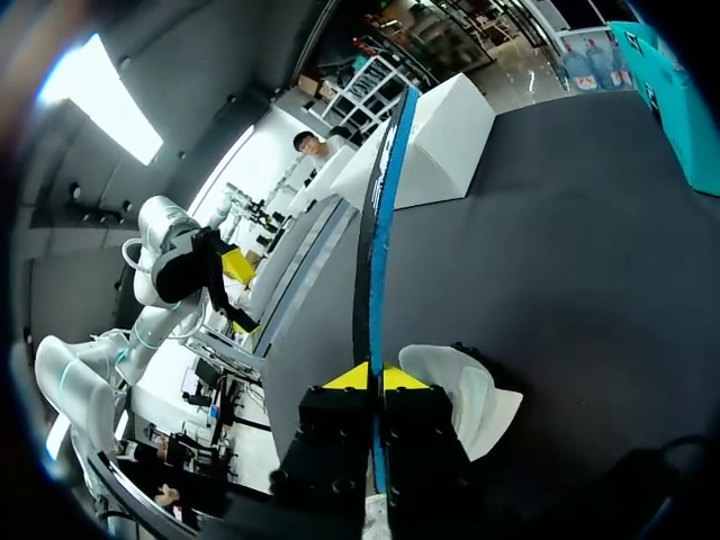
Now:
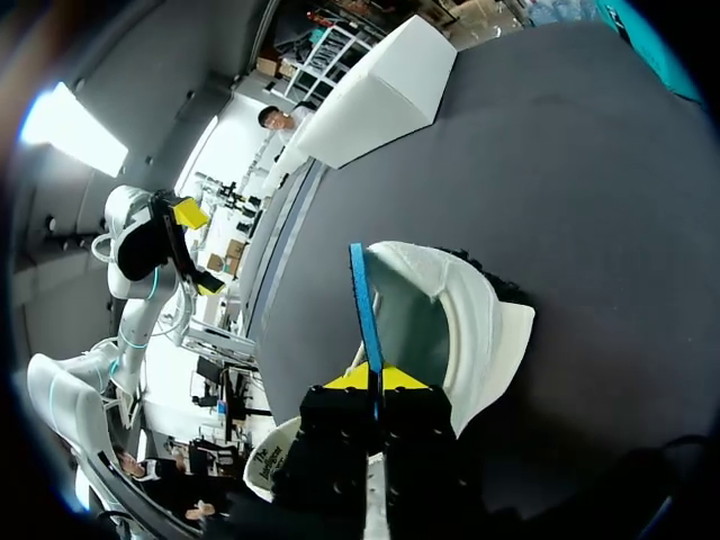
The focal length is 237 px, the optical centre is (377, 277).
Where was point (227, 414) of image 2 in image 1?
[219, 419]
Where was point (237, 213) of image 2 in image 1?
[260, 227]
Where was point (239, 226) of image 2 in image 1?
[258, 239]
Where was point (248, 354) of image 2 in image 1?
[249, 366]
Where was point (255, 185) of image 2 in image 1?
[281, 202]
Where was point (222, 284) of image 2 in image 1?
[255, 325]
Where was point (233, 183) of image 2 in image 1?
[262, 201]
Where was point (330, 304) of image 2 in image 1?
[346, 350]
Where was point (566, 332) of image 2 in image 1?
[538, 417]
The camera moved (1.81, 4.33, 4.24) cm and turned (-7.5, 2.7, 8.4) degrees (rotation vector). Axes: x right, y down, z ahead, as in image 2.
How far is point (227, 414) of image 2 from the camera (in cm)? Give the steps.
Match in image 1: (219, 419)
Lens distortion: too large to triangulate
Depth by eye ≈ 120.4 cm
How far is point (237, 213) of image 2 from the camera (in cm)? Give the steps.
Match in image 1: (260, 227)
Lens distortion: too large to triangulate
Depth by eye ≈ 346.0 cm
